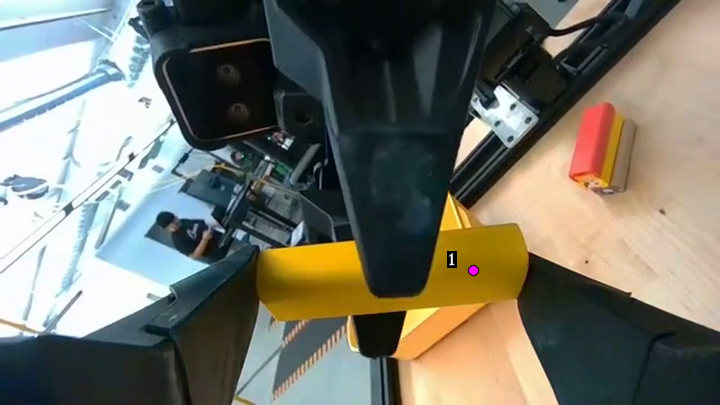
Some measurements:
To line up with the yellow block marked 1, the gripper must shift right.
